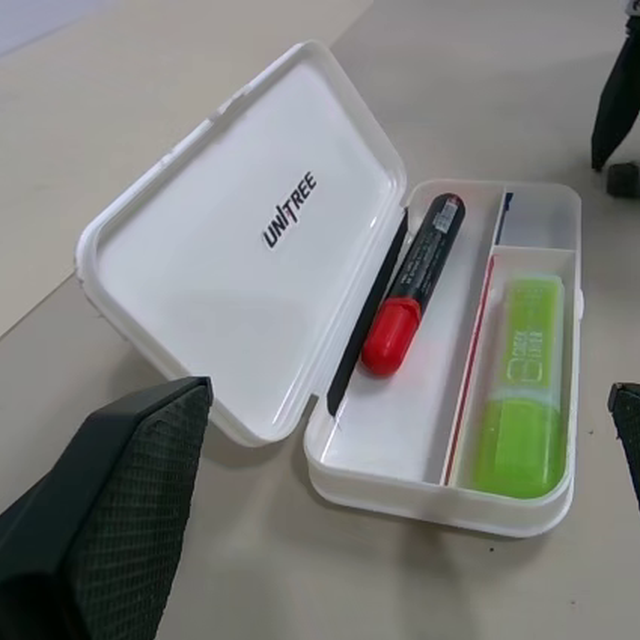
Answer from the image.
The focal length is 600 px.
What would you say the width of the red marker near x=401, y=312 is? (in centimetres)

1.7 centimetres

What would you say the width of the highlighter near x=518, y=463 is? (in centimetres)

2.5 centimetres

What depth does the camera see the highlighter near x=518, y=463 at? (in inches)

7.2 inches

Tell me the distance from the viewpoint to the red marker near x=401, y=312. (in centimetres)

24.2 centimetres

